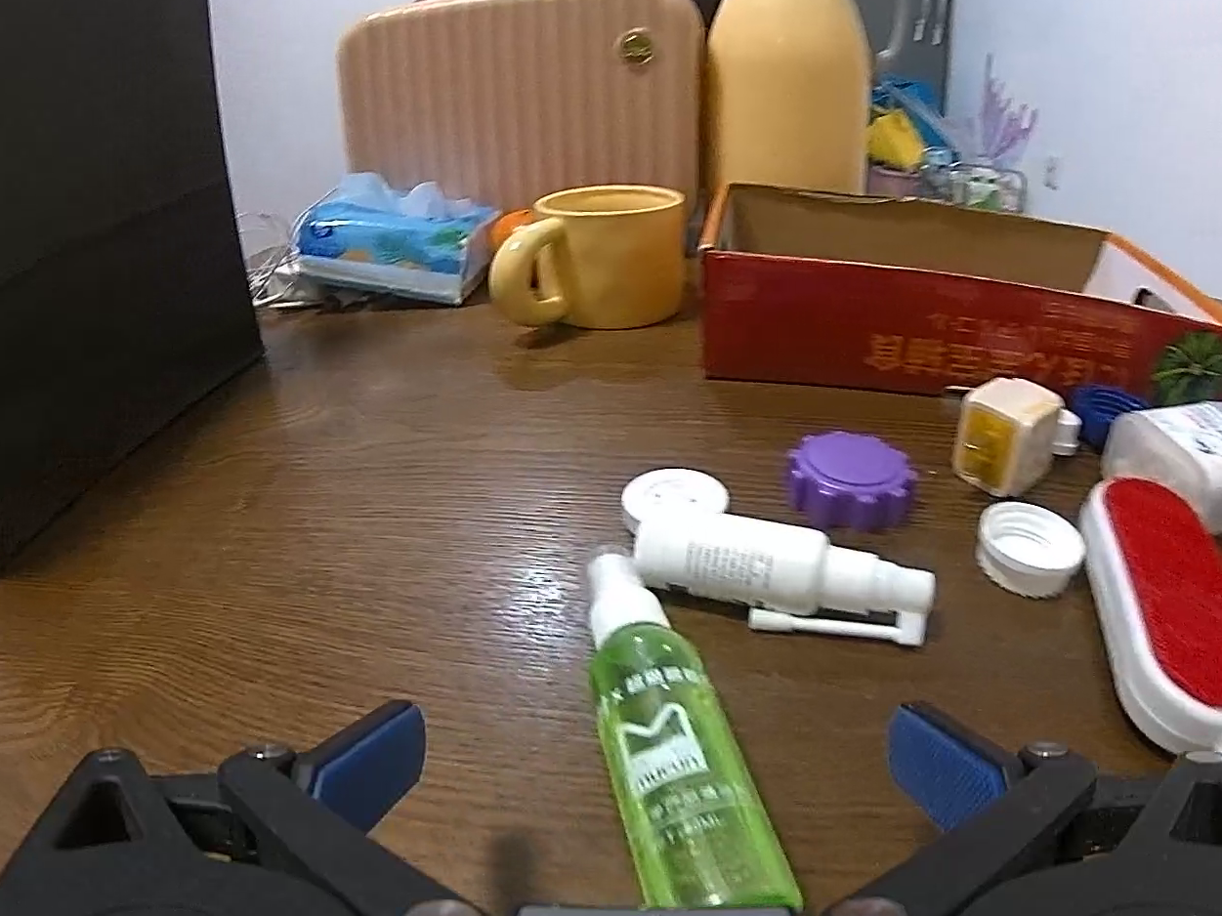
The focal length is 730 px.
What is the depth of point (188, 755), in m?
0.185
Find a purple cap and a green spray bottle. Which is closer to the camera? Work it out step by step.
Purple cap: pixel (848, 478), depth ≈ 27.4 cm
Green spray bottle: pixel (687, 756), depth ≈ 15.7 cm
Compare the depths: 15.7 < 27.4
Answer: green spray bottle
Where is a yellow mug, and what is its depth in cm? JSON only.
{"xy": [609, 268], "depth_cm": 41.9}
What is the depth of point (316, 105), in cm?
231.8
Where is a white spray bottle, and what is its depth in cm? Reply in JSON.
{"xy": [760, 561], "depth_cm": 22.5}
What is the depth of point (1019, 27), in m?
1.661
